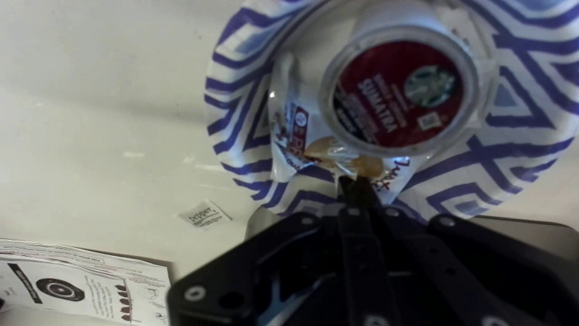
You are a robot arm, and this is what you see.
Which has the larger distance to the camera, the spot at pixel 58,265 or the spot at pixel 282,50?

spot at pixel 58,265

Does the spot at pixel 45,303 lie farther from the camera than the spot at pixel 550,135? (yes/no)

Yes.

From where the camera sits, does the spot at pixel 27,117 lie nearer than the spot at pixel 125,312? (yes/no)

Yes.

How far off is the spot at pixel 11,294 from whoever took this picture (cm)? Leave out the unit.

33.5

